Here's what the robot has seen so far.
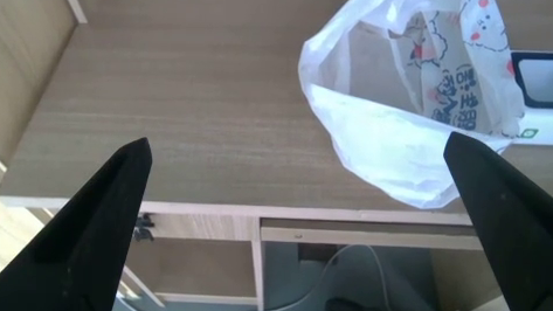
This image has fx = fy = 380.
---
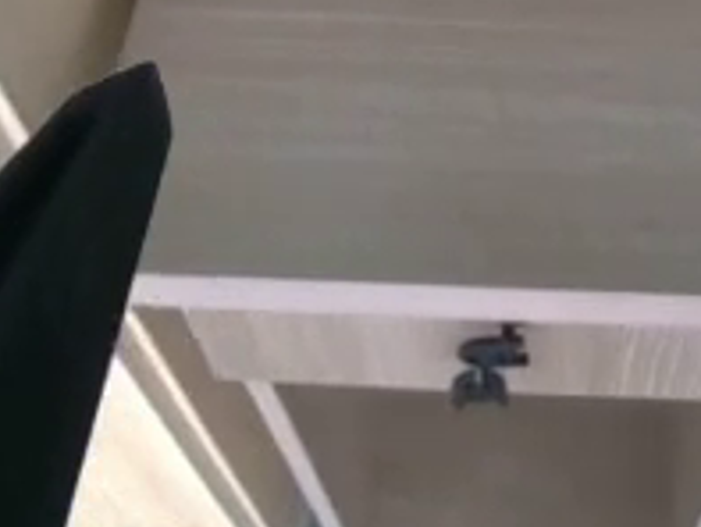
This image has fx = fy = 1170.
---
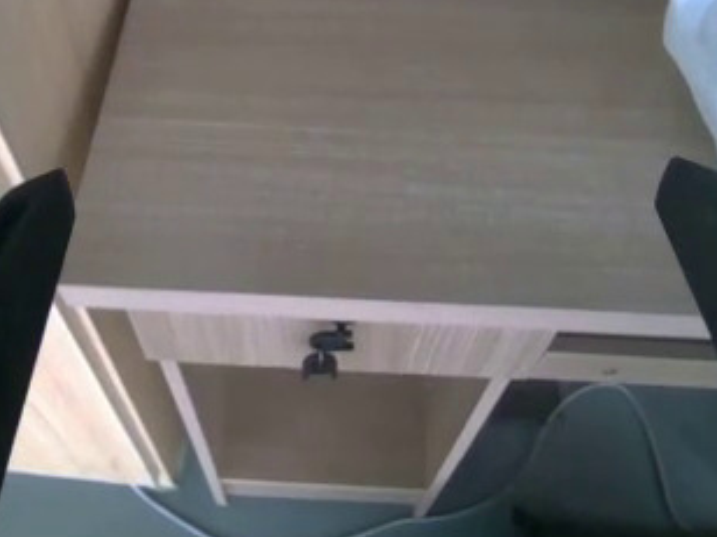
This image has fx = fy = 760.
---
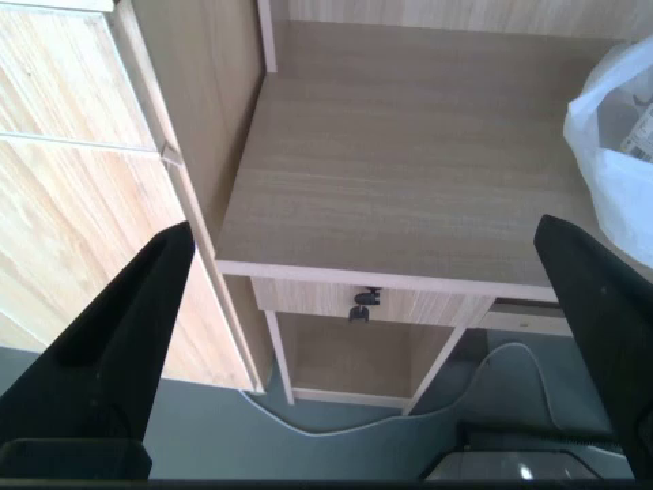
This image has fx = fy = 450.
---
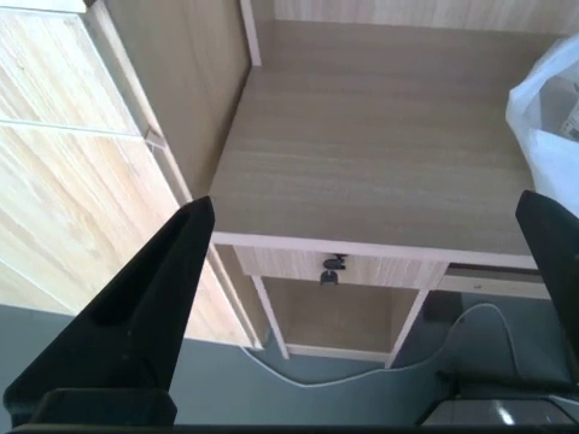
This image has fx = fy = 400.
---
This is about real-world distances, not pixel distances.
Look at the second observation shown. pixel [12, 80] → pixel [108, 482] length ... 48.5 cm
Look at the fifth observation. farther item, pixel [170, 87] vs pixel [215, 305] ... pixel [215, 305]
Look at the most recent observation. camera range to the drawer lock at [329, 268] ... 51.0 cm
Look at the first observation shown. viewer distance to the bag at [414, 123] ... 39.5 cm
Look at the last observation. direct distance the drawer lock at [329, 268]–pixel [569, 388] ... 89.8 cm
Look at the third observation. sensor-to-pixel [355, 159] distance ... 50.8 cm
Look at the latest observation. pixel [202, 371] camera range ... 108.7 cm
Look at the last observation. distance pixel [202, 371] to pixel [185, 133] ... 79.0 cm
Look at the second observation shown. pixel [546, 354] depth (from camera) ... 52.8 cm
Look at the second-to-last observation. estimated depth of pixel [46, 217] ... 52.6 cm
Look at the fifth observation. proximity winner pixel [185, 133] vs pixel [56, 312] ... pixel [185, 133]
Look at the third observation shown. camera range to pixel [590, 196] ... 50.8 cm
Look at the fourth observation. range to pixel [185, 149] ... 44.0 cm
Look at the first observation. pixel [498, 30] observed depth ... 49.2 cm
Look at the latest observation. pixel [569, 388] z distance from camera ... 96.7 cm
